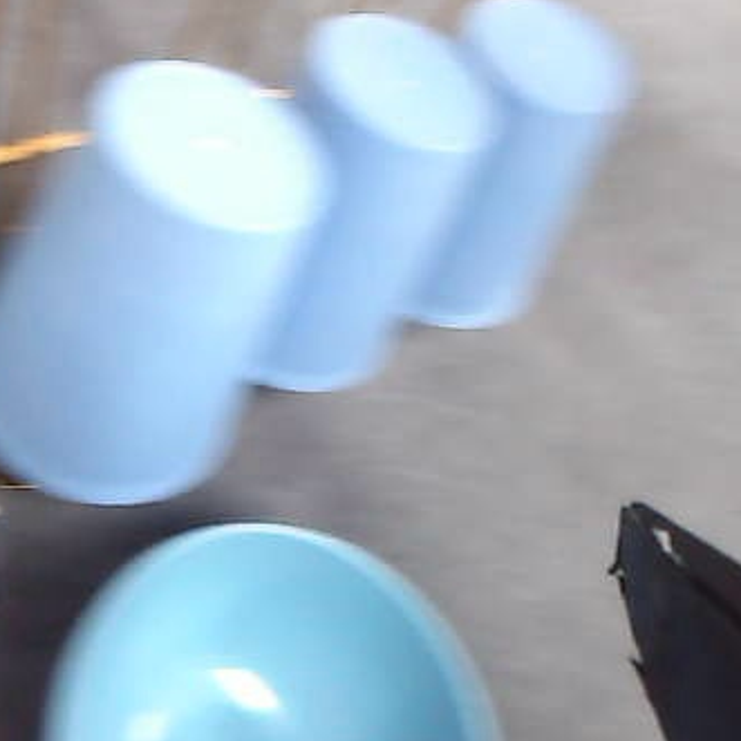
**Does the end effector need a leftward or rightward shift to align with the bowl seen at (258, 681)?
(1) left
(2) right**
(1) left

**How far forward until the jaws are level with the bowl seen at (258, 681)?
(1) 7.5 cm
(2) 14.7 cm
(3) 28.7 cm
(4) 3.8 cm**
(2) 14.7 cm

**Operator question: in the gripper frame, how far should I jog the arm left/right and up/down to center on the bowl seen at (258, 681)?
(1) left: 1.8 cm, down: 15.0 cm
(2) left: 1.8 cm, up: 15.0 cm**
(1) left: 1.8 cm, down: 15.0 cm

